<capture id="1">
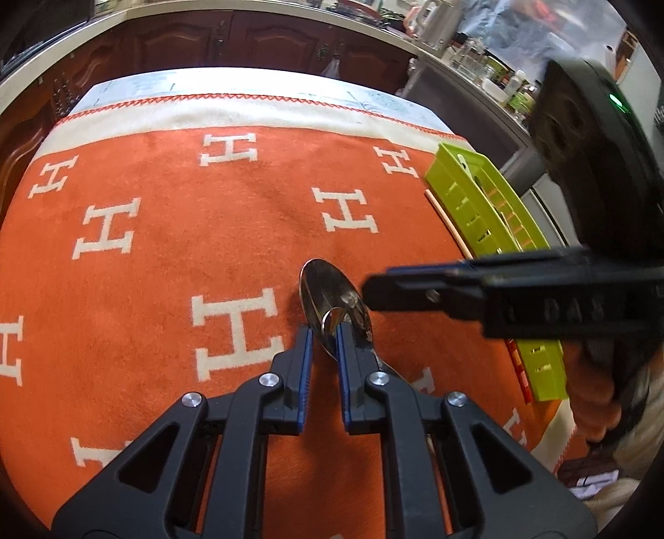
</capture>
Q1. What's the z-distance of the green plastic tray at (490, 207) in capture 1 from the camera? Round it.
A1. 19 cm

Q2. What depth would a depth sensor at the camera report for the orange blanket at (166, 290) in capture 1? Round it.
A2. 12 cm

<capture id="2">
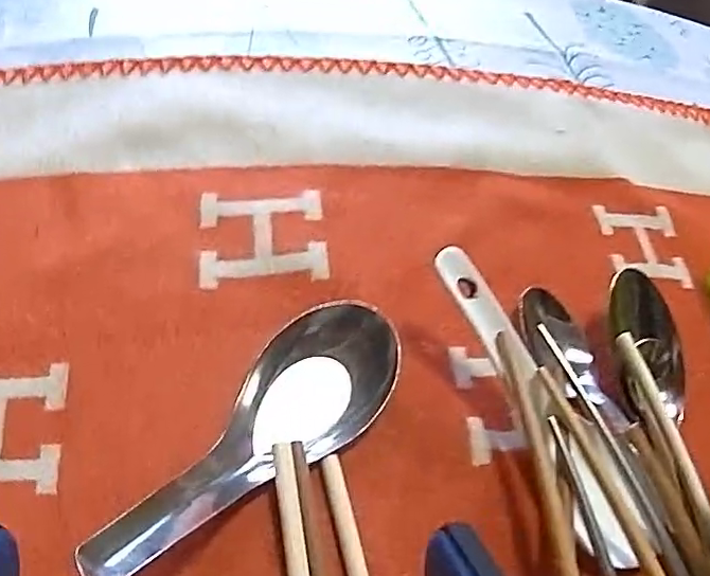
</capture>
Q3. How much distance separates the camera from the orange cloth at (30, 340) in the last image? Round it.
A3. 19 cm

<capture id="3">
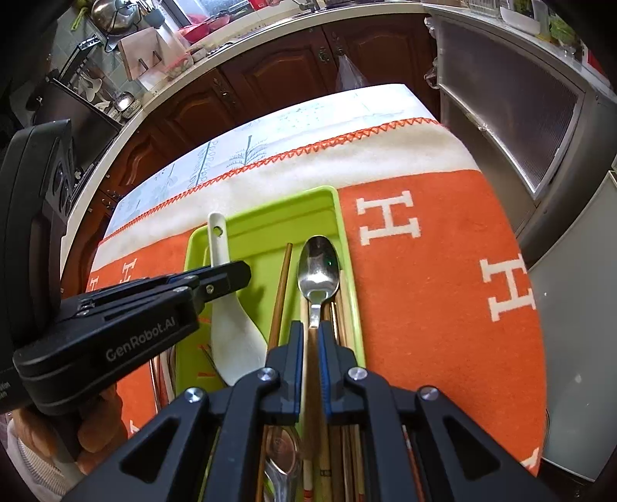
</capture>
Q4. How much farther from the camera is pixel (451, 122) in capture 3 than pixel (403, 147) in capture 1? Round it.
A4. 34 cm

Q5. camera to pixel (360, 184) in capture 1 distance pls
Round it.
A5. 21 cm

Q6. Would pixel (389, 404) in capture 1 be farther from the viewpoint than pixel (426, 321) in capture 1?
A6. no

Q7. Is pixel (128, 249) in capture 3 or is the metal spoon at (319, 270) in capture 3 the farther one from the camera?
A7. pixel (128, 249) in capture 3

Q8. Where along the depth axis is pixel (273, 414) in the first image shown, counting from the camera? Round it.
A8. 7 cm

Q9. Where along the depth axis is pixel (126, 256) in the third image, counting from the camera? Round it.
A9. 29 cm

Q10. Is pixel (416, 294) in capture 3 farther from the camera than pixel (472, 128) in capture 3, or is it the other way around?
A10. pixel (472, 128) in capture 3

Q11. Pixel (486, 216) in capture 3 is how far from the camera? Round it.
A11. 14 cm

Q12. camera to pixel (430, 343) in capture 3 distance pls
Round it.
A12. 13 cm

